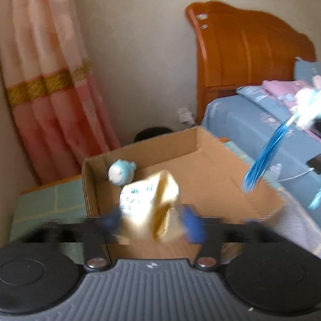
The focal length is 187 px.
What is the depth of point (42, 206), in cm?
33.8
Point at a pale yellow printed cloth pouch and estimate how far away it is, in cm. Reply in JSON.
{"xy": [154, 203], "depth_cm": 12.2}
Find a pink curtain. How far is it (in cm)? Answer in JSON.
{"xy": [53, 95], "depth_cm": 50.9}
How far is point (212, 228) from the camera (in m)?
0.085
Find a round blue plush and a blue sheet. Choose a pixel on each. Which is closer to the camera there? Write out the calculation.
Round blue plush: pixel (120, 173), depth: about 32.9 cm
Blue sheet: pixel (237, 120), depth: about 82.1 cm
Compare the depths: 32.9 < 82.1
Closer: round blue plush
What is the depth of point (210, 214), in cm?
28.3
